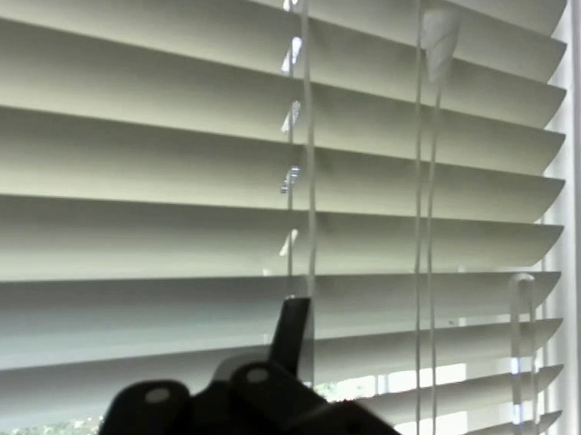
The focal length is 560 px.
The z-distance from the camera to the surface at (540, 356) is 24 centimetres.
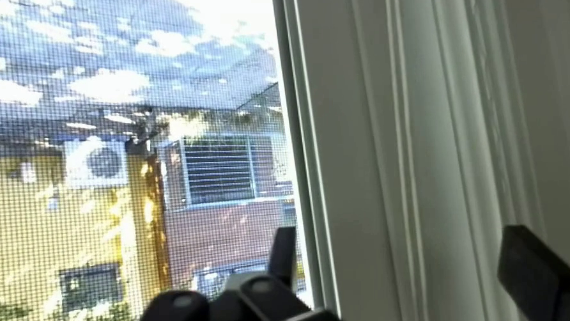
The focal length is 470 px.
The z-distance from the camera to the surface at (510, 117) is 22 centimetres.
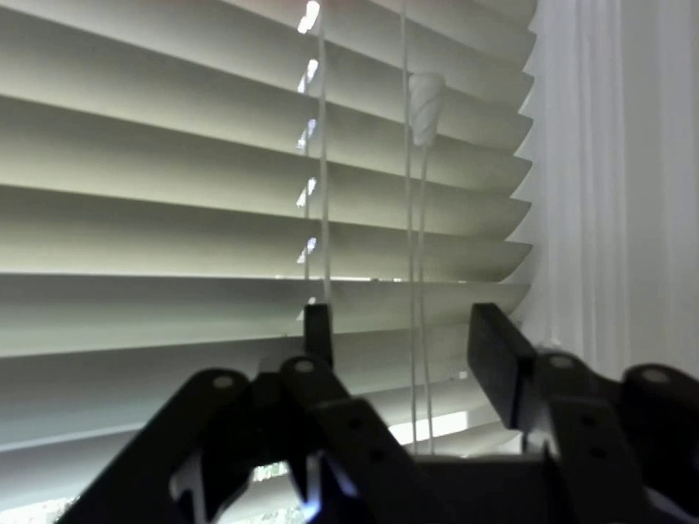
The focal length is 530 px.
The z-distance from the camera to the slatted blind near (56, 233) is 12 centimetres.
